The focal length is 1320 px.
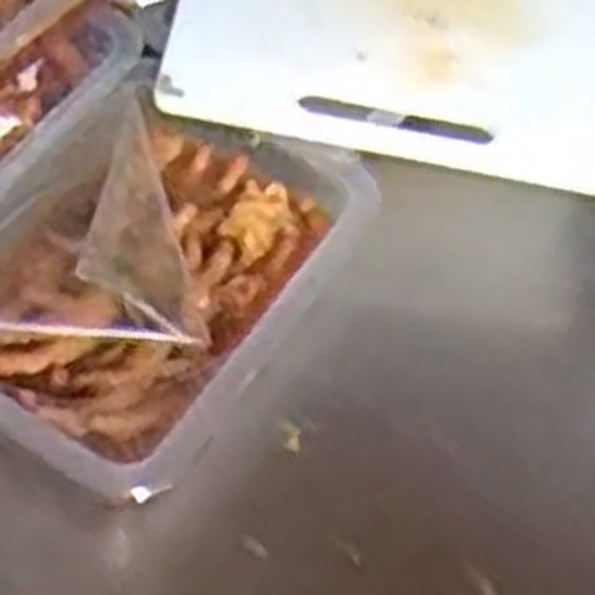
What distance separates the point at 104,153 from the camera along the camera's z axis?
1.852 ft

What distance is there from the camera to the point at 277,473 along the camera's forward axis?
1.779ft

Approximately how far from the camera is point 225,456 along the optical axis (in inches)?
21.43

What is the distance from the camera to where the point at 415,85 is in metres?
0.611

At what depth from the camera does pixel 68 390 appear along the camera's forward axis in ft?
1.670

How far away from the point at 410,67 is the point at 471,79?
0.028 meters

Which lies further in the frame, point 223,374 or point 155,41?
point 155,41

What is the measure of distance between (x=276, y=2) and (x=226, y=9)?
0.080ft

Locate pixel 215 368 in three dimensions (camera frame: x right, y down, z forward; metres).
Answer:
(-0.033, 0.028, 0.520)

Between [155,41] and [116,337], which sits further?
[155,41]

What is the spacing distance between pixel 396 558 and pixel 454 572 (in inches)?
0.89

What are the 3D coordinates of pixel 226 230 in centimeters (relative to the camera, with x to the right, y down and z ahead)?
(-3.1, -2.9, 57.4)

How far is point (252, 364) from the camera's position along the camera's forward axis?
1.698ft

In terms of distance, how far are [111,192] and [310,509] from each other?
0.499 feet

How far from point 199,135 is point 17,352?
0.145m

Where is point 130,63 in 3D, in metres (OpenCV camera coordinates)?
(-0.076, -0.106, 0.592)

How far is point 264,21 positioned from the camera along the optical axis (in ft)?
1.987

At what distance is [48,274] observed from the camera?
546 mm

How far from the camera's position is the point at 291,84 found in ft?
1.951

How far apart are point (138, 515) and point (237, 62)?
20.8 centimetres
